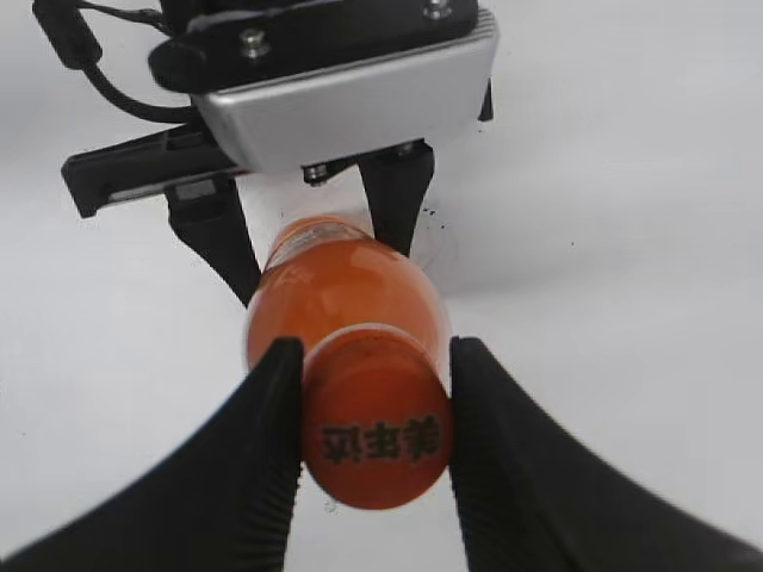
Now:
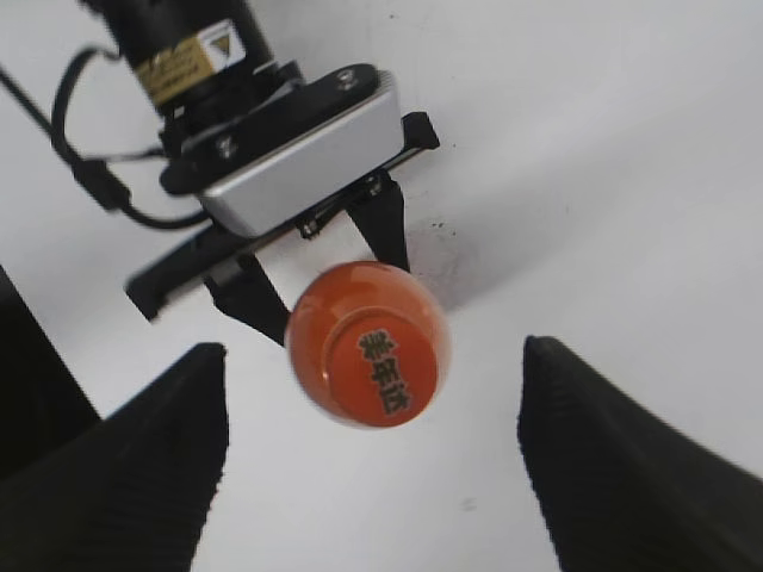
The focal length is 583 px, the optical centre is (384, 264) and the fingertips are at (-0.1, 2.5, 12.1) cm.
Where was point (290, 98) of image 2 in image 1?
[350, 5]
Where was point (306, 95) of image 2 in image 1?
[376, 10]
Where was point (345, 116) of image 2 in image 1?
[422, 54]
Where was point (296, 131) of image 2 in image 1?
[353, 54]
